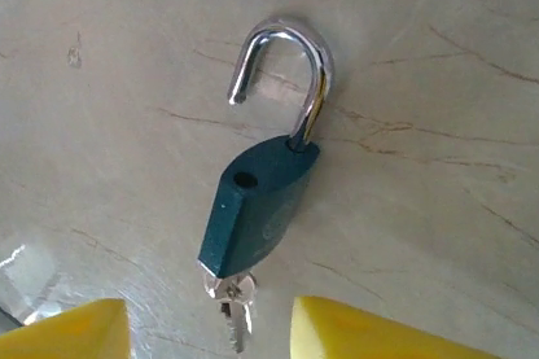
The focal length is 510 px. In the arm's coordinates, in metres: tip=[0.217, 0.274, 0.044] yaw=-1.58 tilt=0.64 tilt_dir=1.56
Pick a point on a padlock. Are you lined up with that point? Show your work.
Padlock: at (262, 185)
Spot straight below the gripper: (265, 263)
Offset right in the image: about -0.001 m
Offset up in the image: about 0.020 m
Image right, in the arm's axes = (cos(yaw), sin(yaw)) = (cos(-1.58), sin(-1.58)) = (-0.009, -1.000)
Image up, in the arm's axes = (-sin(yaw), cos(yaw)) = (1.000, -0.009)
Move = offset right * image right + offset up * image up = -0.001 * (-0.009, -1.000) + 0.020 * (1.000, -0.009) = (0.020, 0.001) m
Target = tip + move = (0.217, 0.274) + (0.020, 0.001) = (0.237, 0.275) m
Length of the move = sqrt(0.020^2 + 0.001^2) = 0.02002 m
Lined up (within 0.02 m)? 0.02002 >= 0.02, so no
